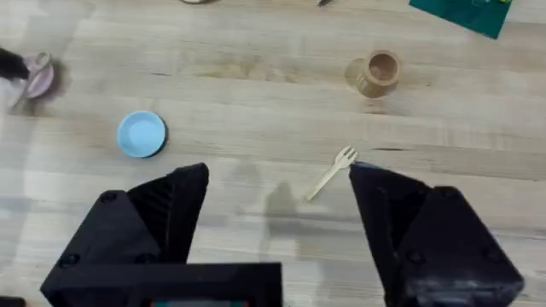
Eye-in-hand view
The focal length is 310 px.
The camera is 50.7 cm above the table.
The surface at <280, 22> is 0.0 cm above the table.
